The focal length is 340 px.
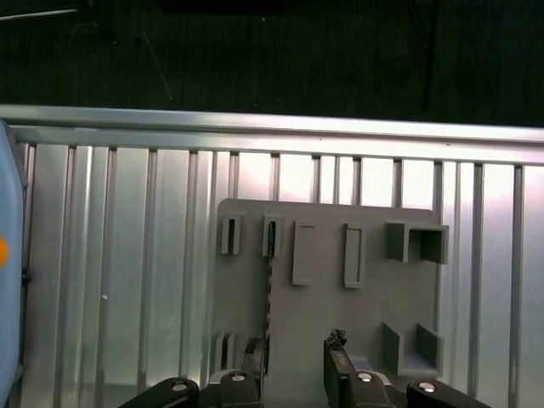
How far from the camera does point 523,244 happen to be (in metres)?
0.33

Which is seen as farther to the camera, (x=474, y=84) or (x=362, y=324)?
(x=474, y=84)

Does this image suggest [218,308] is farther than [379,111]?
No

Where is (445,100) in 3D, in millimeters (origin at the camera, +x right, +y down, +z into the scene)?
(604, -372, 1152)

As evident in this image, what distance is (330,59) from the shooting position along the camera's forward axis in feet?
3.78

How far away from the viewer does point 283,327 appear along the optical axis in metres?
0.32

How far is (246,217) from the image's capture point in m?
0.32

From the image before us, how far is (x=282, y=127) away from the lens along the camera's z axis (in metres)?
0.33

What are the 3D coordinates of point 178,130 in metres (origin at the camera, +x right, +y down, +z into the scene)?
(-0.091, -0.077, 0.330)

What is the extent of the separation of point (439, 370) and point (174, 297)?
24.0 centimetres

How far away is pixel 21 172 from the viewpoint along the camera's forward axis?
12.15 inches

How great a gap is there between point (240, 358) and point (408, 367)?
0.480ft

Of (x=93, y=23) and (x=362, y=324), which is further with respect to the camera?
(x=93, y=23)

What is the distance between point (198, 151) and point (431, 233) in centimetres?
22.9

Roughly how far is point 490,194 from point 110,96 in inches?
46.52

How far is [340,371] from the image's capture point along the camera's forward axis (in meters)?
0.12

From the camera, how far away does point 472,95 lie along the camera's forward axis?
1.16 m
